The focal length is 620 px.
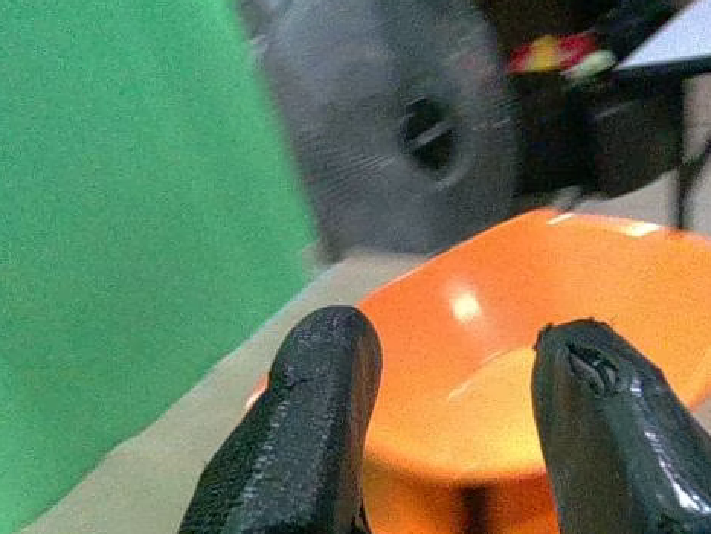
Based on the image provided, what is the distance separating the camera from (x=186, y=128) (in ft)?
1.370

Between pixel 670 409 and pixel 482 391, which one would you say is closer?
pixel 670 409

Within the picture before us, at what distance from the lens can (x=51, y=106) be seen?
1.166 ft

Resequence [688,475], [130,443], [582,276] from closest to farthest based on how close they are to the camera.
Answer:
[688,475] → [582,276] → [130,443]

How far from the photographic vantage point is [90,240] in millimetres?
377

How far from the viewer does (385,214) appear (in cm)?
75.1

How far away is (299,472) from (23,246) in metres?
0.339

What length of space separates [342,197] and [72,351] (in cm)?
39.4

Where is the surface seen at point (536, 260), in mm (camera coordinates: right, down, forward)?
(97, -4, 331)

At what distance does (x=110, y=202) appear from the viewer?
0.384 metres

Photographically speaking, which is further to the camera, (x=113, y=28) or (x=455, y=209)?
(x=455, y=209)

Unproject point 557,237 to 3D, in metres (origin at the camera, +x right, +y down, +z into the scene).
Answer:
(0.107, -0.016, 0.326)

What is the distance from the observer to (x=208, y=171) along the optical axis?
0.431 meters

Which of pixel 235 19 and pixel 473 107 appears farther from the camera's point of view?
pixel 473 107

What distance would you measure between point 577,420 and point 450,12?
2.668ft

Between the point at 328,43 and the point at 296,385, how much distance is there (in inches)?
26.73

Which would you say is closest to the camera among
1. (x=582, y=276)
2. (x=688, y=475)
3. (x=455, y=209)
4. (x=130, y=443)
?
(x=688, y=475)

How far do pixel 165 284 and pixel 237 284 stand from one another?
5.7cm

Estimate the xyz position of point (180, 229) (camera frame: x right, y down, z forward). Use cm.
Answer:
(-11.5, -2.4, 42.0)

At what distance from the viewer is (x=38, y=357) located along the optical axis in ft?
1.182

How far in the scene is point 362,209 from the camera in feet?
2.400

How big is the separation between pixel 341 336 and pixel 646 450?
0.133ft

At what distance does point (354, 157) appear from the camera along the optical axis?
718 millimetres
